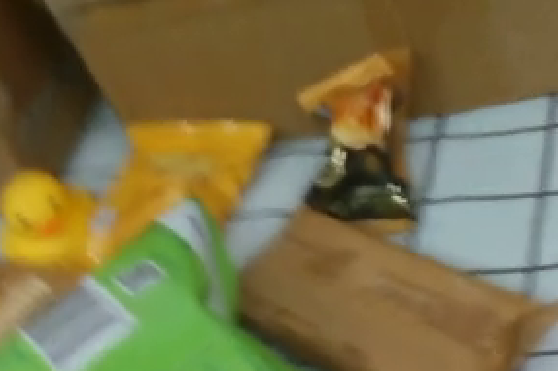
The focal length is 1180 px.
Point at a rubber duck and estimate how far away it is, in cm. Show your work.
Location: (45, 230)
Edges: (39, 267), (51, 174)
Span in pixels = √((51 - 39)² + (267 - 174)²) = 94 px
Actual span ≈ 4.1 cm
Distance from the camera = focal length × actual span / span in pixels = 1180 × 4.1 / 94 = 51.5 cm
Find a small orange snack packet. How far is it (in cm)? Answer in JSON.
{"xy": [360, 189], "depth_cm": 47.0}
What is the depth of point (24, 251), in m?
0.502
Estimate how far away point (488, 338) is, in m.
0.384
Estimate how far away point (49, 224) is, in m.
0.501
